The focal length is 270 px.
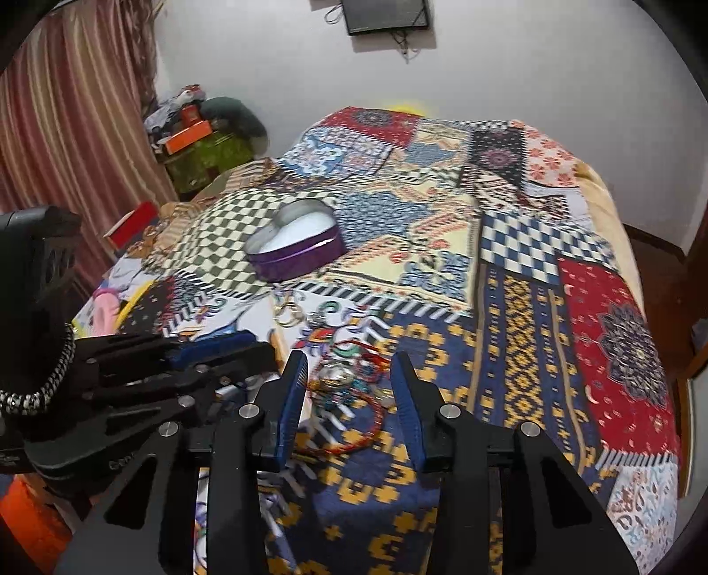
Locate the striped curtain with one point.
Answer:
[66,110]

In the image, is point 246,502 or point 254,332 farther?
point 254,332

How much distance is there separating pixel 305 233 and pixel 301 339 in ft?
0.405

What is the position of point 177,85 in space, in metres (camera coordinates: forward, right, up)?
(1.316, -1.266, 1.563)

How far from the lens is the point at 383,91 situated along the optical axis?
1114mm

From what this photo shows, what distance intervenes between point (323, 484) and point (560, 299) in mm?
229

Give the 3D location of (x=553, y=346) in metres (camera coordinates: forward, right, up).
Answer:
(0.155, 0.153, -0.040)

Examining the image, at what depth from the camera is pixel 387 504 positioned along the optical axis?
8.3 centimetres

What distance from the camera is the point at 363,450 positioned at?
11.0cm

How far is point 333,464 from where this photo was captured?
0.103 metres

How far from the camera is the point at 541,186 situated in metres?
0.432

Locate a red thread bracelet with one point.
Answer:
[354,398]

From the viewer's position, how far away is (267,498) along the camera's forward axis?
0.289 feet

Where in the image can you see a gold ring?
(290, 316)

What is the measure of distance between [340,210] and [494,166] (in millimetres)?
425

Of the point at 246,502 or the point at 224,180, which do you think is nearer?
the point at 246,502

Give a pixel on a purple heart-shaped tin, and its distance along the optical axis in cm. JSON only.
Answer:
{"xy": [296, 261], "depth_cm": 24.2}

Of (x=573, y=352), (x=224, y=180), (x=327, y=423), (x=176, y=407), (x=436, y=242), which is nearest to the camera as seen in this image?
(x=176, y=407)

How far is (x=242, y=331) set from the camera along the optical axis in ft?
0.540

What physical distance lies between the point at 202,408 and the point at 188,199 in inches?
76.58

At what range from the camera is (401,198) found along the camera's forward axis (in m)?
0.322
